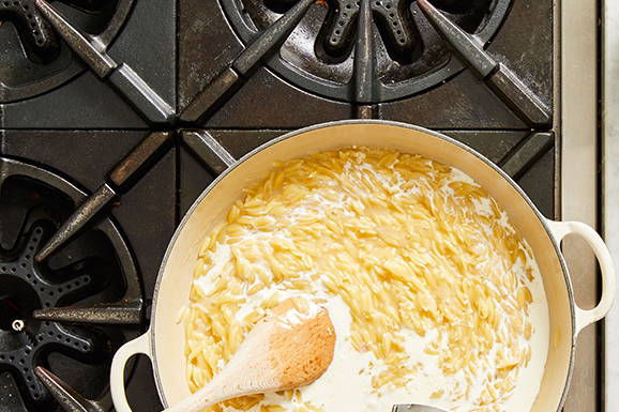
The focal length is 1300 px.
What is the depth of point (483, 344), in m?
0.960
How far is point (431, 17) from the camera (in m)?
0.977
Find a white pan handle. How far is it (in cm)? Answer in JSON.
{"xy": [603, 269], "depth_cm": 92.8}
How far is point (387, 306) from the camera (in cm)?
95.2
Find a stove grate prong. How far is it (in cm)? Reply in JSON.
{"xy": [110, 69], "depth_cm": 97.1}
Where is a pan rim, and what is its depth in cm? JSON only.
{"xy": [293, 135], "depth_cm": 92.3}
